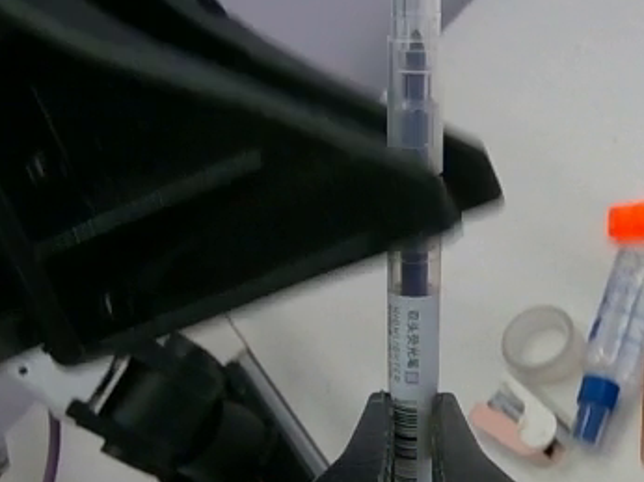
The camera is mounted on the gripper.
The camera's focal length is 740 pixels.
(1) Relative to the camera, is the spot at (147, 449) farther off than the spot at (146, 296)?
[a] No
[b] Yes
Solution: b
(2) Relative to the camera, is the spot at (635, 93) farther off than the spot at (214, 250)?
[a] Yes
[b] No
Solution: a
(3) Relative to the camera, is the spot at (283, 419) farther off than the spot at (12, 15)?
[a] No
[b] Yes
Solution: b
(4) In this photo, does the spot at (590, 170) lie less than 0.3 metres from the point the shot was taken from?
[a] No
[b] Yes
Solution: a
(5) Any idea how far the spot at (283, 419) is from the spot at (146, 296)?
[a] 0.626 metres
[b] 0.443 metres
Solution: b
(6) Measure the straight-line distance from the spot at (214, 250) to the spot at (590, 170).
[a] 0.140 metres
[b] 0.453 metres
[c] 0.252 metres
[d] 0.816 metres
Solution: b
